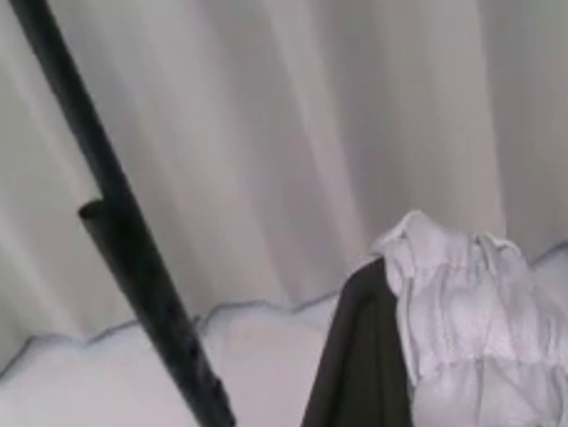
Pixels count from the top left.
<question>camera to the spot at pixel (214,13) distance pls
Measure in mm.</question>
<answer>That's 1158 mm.</answer>
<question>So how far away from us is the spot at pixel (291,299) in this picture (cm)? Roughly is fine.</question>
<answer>Approximately 147 cm.</answer>
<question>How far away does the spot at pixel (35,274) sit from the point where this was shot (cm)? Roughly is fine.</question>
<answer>Around 145 cm.</answer>
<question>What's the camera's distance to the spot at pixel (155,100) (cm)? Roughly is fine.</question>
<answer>Roughly 127 cm.</answer>
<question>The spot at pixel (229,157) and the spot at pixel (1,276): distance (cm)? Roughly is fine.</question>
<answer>About 50 cm.</answer>
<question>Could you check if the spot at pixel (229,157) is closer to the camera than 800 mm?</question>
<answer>no</answer>
